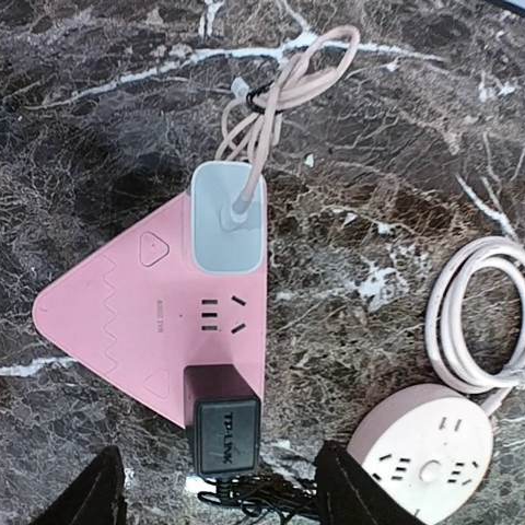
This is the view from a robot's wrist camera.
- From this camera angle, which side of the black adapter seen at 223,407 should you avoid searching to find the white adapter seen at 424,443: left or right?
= left
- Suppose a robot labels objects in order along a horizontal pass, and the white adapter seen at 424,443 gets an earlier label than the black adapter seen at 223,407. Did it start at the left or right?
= right
